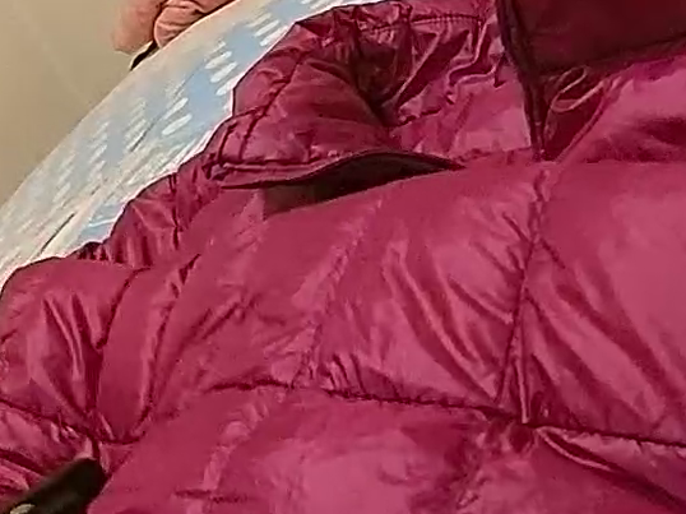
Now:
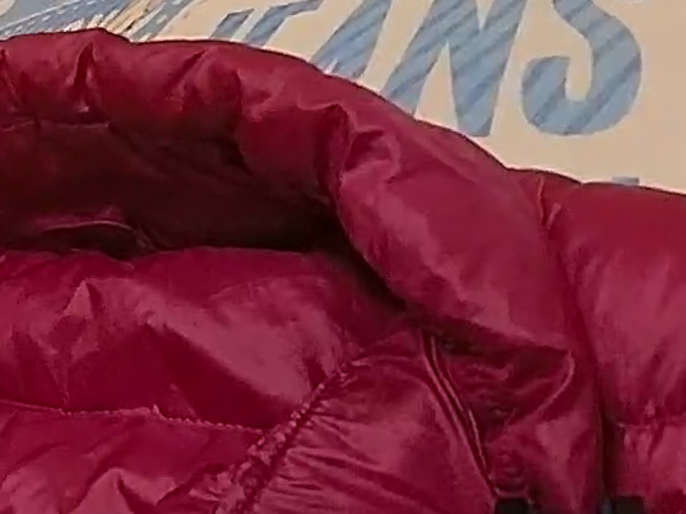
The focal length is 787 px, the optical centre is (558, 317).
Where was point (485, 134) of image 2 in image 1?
out of view
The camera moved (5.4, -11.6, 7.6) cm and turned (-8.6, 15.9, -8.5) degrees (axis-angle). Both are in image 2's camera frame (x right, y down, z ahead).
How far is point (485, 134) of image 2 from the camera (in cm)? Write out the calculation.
Same point in image 1: out of view, so can't triangulate
Estimated depth ≈ 20.4 cm
